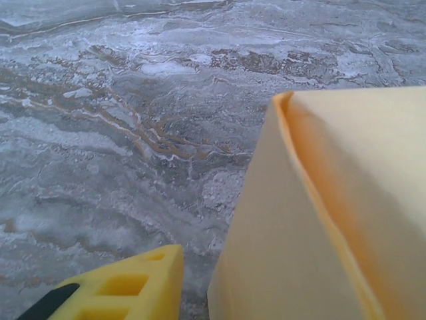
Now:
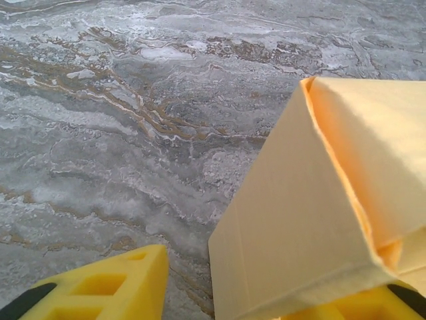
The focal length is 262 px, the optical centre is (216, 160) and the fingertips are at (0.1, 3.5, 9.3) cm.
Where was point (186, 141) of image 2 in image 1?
[185, 161]
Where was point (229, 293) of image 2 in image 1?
out of view
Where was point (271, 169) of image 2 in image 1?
[255, 200]
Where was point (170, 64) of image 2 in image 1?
[171, 79]
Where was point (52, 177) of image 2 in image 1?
[37, 203]
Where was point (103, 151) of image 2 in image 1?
[94, 174]
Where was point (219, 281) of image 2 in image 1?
out of view
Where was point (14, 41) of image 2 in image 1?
[14, 63]
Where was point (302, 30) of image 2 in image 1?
[315, 38]
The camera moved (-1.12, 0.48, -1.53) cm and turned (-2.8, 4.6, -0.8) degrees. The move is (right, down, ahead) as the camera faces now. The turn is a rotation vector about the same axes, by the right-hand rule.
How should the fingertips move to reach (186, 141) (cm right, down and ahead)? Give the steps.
In image 1: (185, 161)
Lens distortion: small
With the camera's turn undone = (185, 161) rotated by (2.8, -4.6, 0.8) degrees = (163, 148)
Shift in x = 163 - 186 = -23 px
Pixels from centre = 163 - 216 = -53 px
Depth = (focal length * move right - pixels from centre * move ahead) / shift = (262 * (-1.12) - (-53) * (-1.53)) / (-23) = (-293.44 - 81.09) / (-23) = -374.53 / (-23) = 16.3 cm
Right of the camera = (x - centre x) * depth / focal length = (186 - 216) * 16.3 / 262 = -1.9 cm
Down from the camera = (y - centre y) * depth / focal length = (141 - 160) * 16.3 / 262 = -1.2 cm
Offset = (right, down, depth) - fingertips = (-1.9, -1.2, 16.3) - (0.1, 3.5, 9.3) = (-2.0, -4.7, 7.0) cm
Is that point where the fingertips would close? no
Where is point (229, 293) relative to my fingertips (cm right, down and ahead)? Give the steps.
In image 1: out of view, so can't triangulate
Depth: about 9.7 cm
Right of the camera = (x - centre x) * depth / focal length = (229 - 216) * 9.7 / 262 = 0.5 cm
Down from the camera = (y - centre y) * depth / focal length = (293 - 160) * 9.7 / 262 = 4.9 cm
Offset = (right, down, depth) - fingertips = (0.5, 4.9, 9.7) - (0.1, 3.5, 9.3) = (0.4, 1.4, 0.4) cm
Is that point where the fingertips would close? maybe
